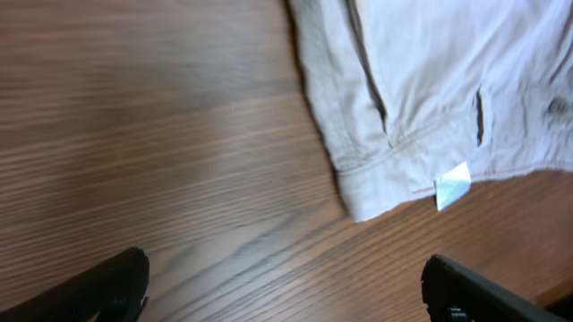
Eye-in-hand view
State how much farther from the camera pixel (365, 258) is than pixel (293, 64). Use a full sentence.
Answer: In this image, pixel (365, 258) is behind pixel (293, 64) by roughly 4.5 cm.
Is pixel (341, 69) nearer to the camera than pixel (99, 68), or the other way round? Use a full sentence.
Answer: For pixel (99, 68) versus pixel (341, 69), closer to the camera is pixel (99, 68).
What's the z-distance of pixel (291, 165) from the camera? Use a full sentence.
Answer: From the viewpoint of this photo, pixel (291, 165) is 20.0 cm away.
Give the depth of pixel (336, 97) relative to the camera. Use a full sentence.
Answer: The range from the camera to pixel (336, 97) is 19.9 cm.
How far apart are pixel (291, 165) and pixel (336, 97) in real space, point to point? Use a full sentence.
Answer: Measured point to point, pixel (291, 165) and pixel (336, 97) are 5.6 cm apart.
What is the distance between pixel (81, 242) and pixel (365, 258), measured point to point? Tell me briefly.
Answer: Straight-line distance, pixel (81, 242) to pixel (365, 258): 19.7 cm.
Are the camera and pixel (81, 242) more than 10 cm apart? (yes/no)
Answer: Yes
